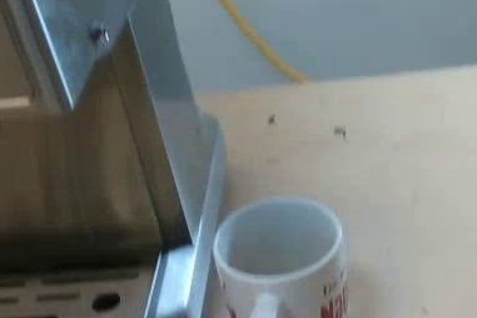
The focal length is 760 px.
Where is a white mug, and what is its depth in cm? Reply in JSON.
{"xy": [282, 282], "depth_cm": 45.1}
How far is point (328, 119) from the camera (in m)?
0.755
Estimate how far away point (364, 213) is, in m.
0.638
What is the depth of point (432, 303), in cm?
55.1
